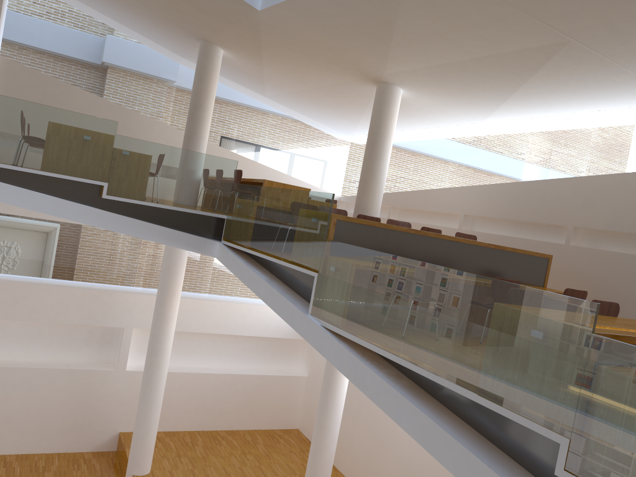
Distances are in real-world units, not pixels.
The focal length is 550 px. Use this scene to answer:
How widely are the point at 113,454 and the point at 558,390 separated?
10776 mm

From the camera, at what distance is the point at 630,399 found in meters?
2.80

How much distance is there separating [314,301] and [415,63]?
13.0ft

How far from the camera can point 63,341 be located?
1140cm

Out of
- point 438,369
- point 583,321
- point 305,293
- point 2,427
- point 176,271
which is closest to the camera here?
point 583,321

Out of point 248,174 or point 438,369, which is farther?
point 248,174

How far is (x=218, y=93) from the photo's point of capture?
12.1 meters

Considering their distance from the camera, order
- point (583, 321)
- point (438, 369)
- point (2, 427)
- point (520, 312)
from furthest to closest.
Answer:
1. point (2, 427)
2. point (438, 369)
3. point (520, 312)
4. point (583, 321)

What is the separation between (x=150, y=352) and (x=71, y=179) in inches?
172

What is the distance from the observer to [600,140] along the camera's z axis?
752cm

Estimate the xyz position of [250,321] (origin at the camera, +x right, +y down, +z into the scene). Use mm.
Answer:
(-1560, 1920, 12754)

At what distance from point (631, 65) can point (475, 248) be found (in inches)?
99.6

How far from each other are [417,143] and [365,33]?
4447mm

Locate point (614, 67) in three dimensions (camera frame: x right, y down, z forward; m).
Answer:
(3.23, -1.87, 6.01)

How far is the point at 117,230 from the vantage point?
698 centimetres

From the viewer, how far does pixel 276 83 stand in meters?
10.9

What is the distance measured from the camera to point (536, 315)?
3.32m

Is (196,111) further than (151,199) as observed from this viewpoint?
Yes

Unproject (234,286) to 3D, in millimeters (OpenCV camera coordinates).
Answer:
(-1932, 1113, 12736)

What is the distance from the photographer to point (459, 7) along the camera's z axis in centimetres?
556

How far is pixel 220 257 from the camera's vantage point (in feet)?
24.5

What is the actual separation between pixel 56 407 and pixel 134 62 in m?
7.14

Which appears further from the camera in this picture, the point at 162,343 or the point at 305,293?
the point at 162,343
